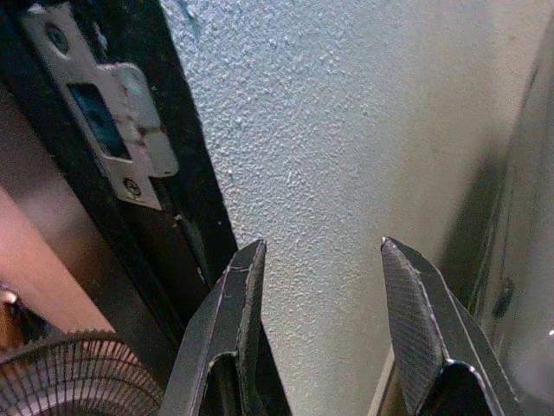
(1) depth from camera for pixel [237, 301]
Measure in millimetres. No need to be exact. Spell it out.
Solution: eighty millimetres
(2) Which one is closer to the lens, pixel [182, 195] or the metal strike plate seen at [113, 113], in this image?
Solution: the metal strike plate seen at [113, 113]
(3) whether pixel [286, 216] is farther from the viewer than pixel [198, 363]
(yes/no)
Solution: yes
(4) From the camera, how far is pixel [185, 197], in millimetres? No need to be exact. Spell it out.
Solution: one hundred fifty-seven millimetres
(5) Please compute the straight-line distance between pixel [185, 197] and pixel [182, 195]. Measure in millimetres. No need to be exact. Spell it out.
Solution: two millimetres
(6) For the log: distance between pixel [180, 110] and pixel [237, 301], in millimetres? No need to be exact. Spell it out.
Solution: eighty-nine millimetres
